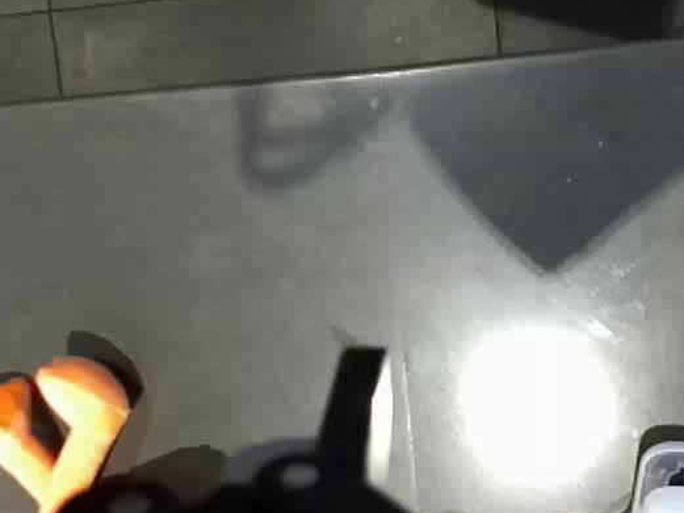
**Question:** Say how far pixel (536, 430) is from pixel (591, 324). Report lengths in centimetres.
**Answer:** approx 4.8 centimetres

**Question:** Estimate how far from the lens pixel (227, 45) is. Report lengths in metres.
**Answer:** The depth is 1.305 metres.

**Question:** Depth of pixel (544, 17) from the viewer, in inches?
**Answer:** 48.1 inches, roughly.

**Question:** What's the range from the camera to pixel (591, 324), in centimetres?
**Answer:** Roughly 36.1 centimetres from the viewpoint.

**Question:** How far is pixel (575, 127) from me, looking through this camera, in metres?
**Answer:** About 0.355 metres from the camera.

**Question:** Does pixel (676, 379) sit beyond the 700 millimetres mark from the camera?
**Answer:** No.

